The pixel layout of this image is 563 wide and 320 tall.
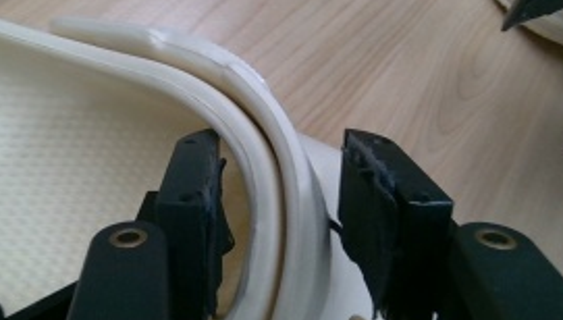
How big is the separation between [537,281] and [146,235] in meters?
0.057

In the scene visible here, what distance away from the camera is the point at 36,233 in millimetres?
143

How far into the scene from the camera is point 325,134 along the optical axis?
21.7 cm

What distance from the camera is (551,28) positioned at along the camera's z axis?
0.967 feet

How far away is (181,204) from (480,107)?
0.783ft

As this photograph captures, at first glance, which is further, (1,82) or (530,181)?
(530,181)

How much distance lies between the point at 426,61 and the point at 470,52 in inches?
1.47

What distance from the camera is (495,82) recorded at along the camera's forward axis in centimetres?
28.2

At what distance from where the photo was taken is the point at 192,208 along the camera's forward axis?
0.074 m

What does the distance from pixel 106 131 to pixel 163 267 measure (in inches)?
3.82

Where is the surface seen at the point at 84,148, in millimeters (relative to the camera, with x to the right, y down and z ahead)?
(-68, -4, 150)

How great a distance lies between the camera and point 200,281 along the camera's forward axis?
0.076 m

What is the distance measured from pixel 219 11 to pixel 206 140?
13.0 centimetres

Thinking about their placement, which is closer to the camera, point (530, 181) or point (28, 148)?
point (28, 148)

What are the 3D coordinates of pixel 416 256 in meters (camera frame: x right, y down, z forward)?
(0.023, 0.017, 0.080)

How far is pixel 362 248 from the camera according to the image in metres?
0.093

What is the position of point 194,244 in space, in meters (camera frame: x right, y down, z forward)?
(-0.015, 0.014, 0.075)

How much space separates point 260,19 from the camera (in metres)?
0.219

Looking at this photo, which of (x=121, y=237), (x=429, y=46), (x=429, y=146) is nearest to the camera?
(x=121, y=237)

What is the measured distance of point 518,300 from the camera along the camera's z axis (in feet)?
0.201

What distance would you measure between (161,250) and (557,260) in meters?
0.259

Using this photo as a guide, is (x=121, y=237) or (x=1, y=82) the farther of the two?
(x=1, y=82)

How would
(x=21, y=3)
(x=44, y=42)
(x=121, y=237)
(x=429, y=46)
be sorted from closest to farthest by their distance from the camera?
1. (x=121, y=237)
2. (x=44, y=42)
3. (x=21, y=3)
4. (x=429, y=46)
